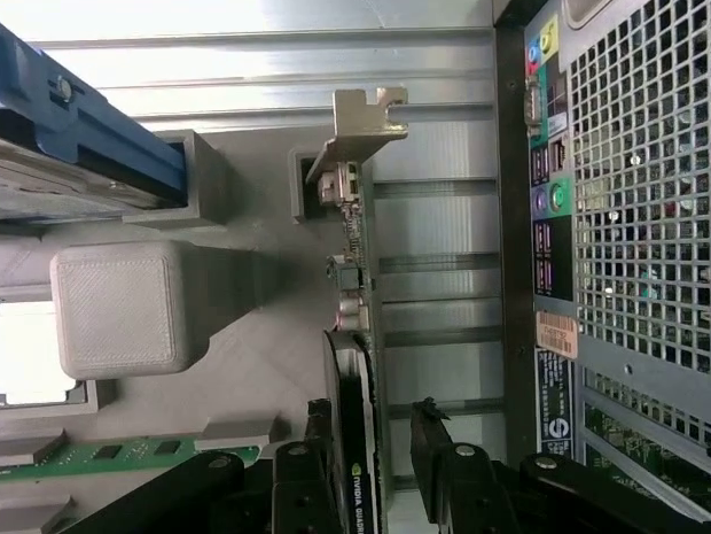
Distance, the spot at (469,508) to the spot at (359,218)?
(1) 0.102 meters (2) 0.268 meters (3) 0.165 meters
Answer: 1
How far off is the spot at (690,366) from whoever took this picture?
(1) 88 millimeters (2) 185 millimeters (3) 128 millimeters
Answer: 3
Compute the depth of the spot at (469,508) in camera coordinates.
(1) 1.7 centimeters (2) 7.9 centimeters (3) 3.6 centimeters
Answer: 2
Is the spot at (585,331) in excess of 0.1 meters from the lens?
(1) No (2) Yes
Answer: 2
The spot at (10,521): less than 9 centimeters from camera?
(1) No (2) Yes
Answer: 1
